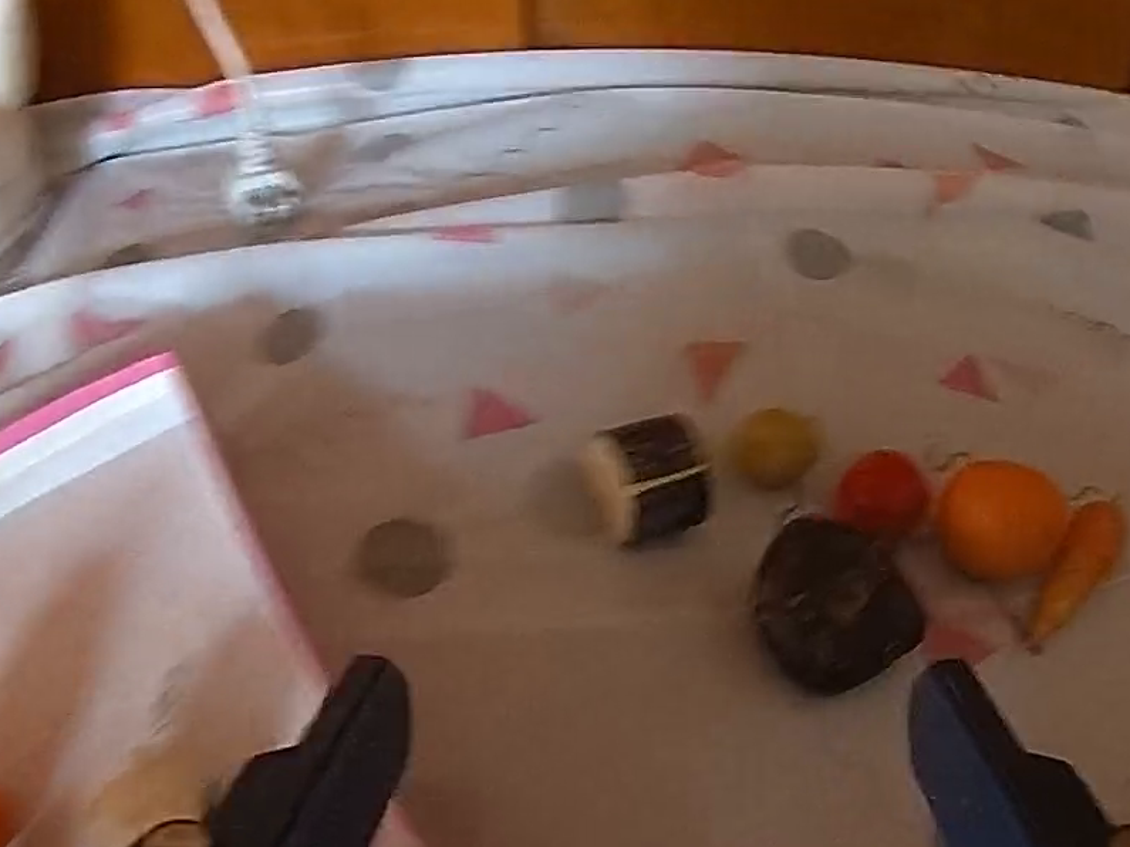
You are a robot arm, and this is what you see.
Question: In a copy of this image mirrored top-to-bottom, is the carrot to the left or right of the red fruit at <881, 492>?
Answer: right

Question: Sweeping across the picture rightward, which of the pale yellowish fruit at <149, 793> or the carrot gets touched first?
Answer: the pale yellowish fruit

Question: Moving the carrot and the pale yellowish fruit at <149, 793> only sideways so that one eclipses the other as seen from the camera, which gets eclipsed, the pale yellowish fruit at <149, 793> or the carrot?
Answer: the carrot

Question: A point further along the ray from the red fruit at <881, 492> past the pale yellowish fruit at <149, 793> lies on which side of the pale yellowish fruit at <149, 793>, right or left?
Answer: left

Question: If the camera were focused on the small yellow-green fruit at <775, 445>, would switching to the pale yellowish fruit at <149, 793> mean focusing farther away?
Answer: no

